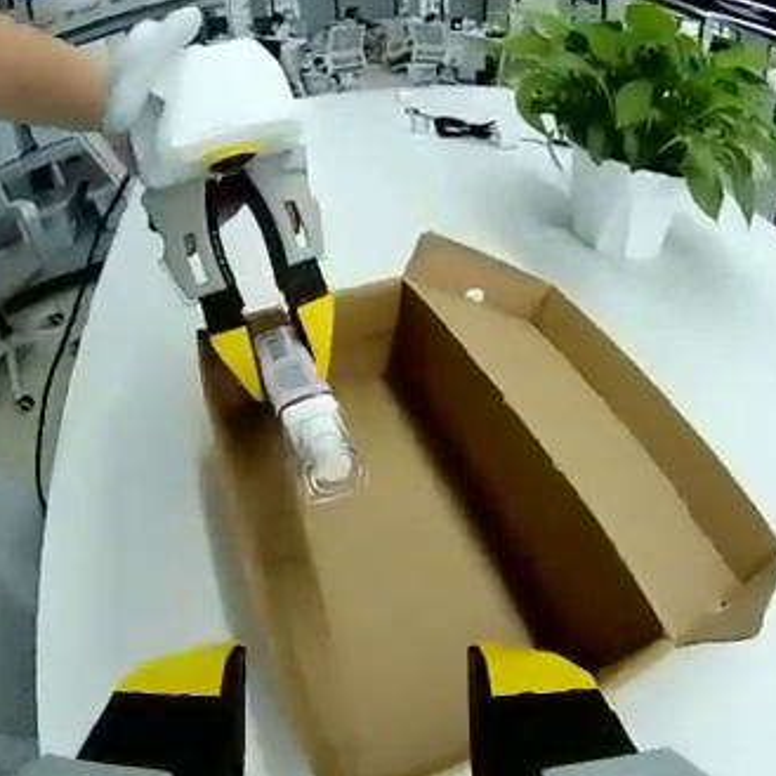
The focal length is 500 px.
Horizontally speaking, is the potted green plant between the bottle at 331,468 and the left edge of the image?
no
If pixel size alone were used to judge real size, would that method overestimate or underestimate the bottle at 331,468 relative to the potted green plant?
overestimate
Would a gripper starting at the right edge of the image have more or less risk of hitting the potted green plant than one at the left edge?
more
If a flash went off at the camera, which object would its light reach first, the potted green plant or the bottle at 331,468?
the bottle
